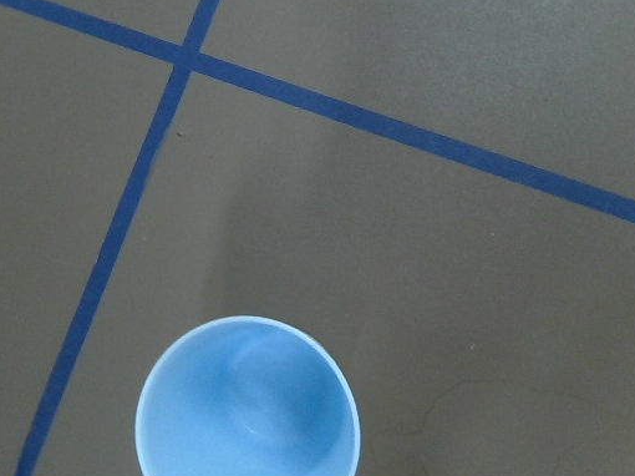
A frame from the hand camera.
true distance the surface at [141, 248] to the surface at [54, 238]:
47 mm
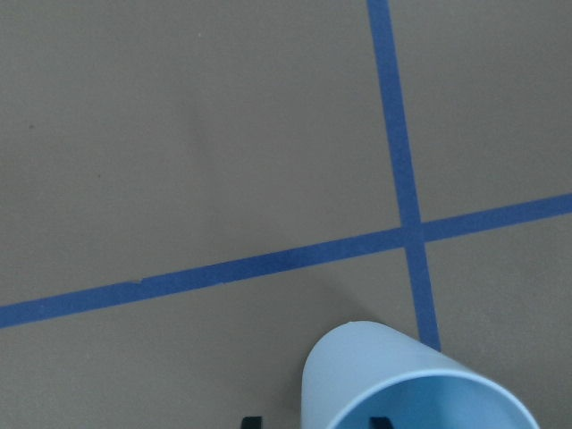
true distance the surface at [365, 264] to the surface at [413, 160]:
56 mm
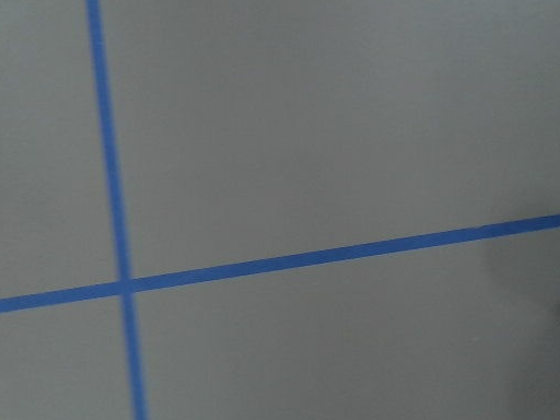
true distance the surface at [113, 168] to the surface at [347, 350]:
225 mm
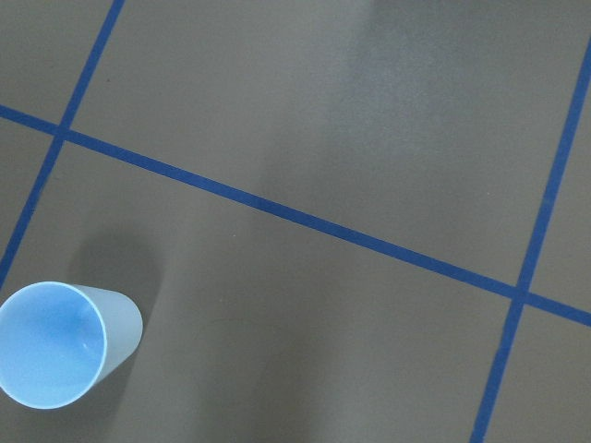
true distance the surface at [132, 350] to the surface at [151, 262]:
70 mm
